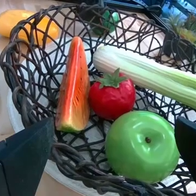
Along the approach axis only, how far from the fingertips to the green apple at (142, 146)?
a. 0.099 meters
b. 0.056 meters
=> b
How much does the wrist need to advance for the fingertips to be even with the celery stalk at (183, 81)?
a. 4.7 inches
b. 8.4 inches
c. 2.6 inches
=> a
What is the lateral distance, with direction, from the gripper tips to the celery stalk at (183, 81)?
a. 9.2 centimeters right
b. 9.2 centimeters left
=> a
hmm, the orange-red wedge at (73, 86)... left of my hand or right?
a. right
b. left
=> b
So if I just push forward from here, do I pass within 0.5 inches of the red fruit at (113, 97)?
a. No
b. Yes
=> a
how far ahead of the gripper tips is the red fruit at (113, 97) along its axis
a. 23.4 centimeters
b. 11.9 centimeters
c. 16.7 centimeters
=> b
